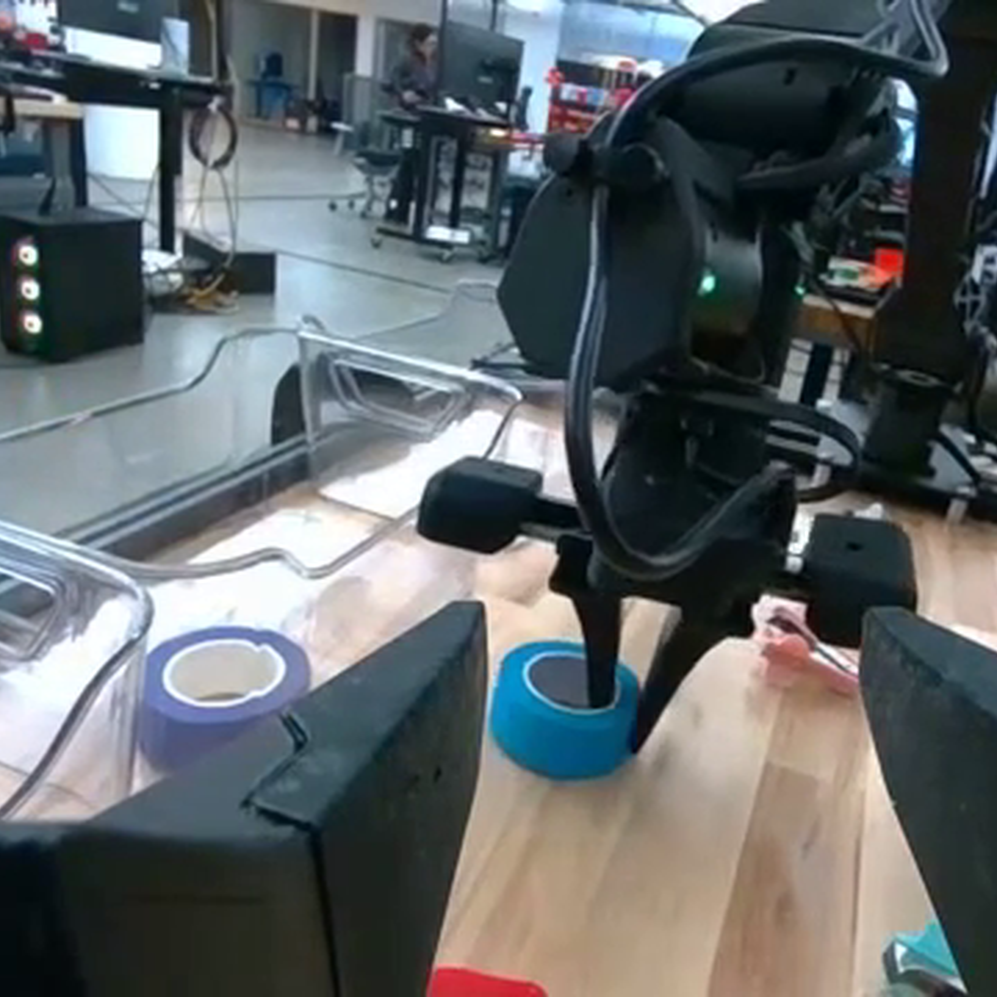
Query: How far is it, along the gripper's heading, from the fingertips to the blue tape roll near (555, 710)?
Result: 8.1 in
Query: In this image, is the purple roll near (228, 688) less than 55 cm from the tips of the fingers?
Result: yes
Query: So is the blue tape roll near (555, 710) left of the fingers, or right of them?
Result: left
